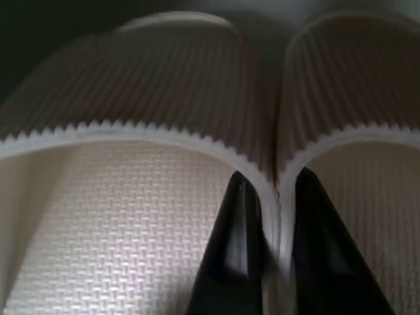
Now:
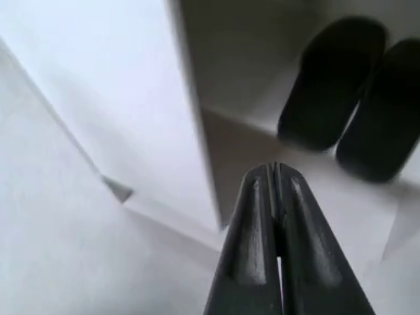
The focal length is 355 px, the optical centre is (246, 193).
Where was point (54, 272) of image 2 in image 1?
out of view
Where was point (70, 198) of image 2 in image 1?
out of view
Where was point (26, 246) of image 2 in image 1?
out of view
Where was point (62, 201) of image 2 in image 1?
out of view
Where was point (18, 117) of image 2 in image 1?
out of view
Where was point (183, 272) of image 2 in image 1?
out of view
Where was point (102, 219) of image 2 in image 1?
out of view
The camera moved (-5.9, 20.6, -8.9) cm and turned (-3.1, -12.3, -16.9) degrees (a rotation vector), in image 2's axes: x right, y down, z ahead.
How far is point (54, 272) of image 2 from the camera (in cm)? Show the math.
Same point in image 1: out of view, so can't triangulate
Depth ~ 71.6 cm
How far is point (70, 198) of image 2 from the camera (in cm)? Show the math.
Same point in image 1: out of view, so can't triangulate
Depth ~ 78.3 cm
